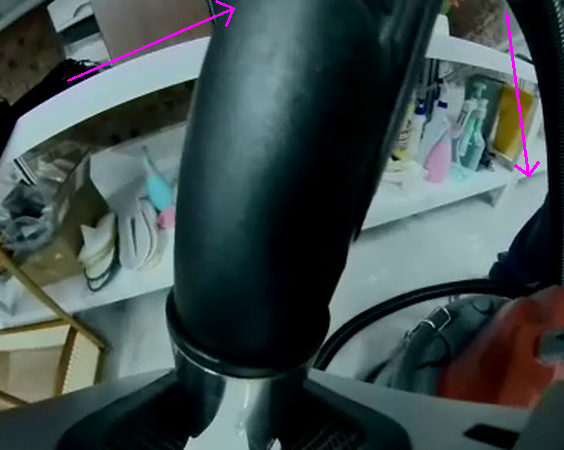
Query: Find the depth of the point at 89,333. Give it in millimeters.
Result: 427 mm
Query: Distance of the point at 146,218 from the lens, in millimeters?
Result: 576 mm
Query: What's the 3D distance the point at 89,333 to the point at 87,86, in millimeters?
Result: 572 mm
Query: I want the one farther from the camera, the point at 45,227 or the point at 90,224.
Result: the point at 90,224
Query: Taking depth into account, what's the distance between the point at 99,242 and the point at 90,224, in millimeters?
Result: 142 mm
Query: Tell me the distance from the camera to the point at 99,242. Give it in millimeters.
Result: 477 mm
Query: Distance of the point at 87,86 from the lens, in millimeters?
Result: 241 mm
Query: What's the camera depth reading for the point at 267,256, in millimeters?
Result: 46 mm
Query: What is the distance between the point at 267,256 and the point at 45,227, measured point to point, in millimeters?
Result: 654 mm
